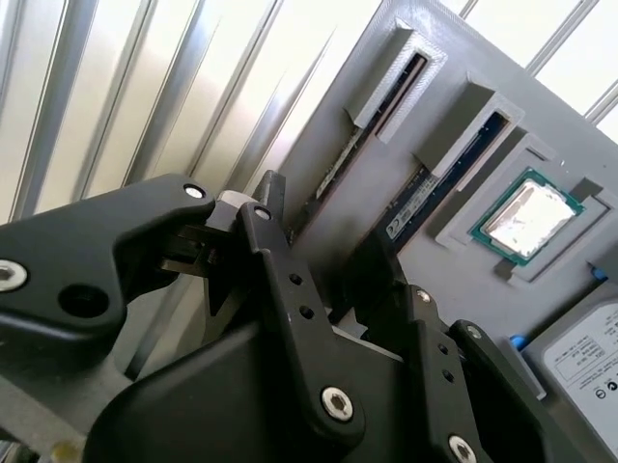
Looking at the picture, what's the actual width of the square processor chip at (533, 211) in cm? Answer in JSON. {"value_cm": 3.7}
